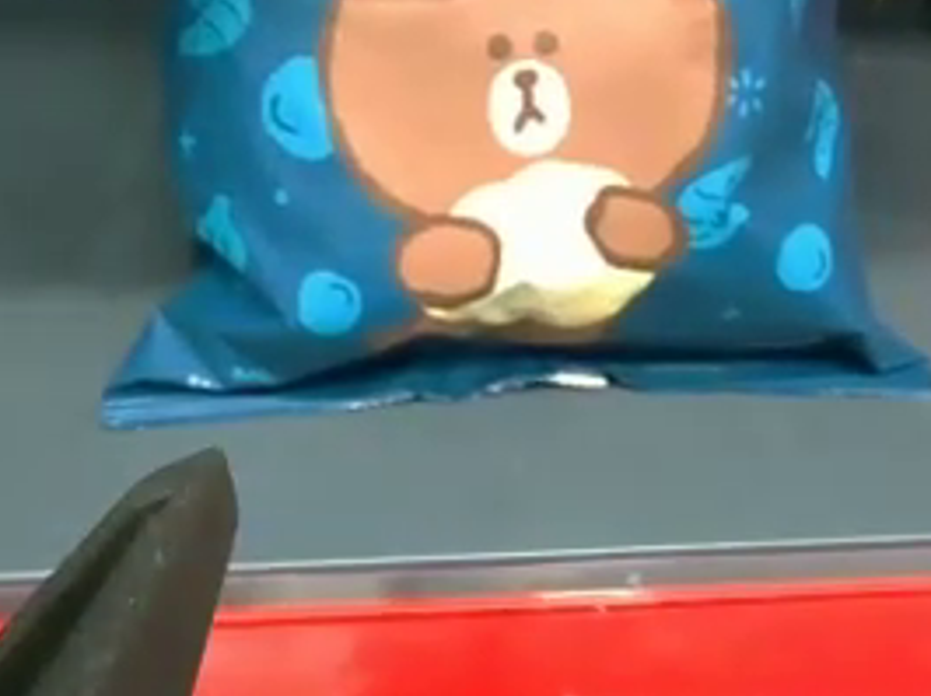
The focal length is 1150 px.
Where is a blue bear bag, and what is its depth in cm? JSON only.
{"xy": [509, 113], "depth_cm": 24.5}
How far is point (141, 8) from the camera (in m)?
0.43
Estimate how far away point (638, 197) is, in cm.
25.6
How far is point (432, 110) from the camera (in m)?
0.24
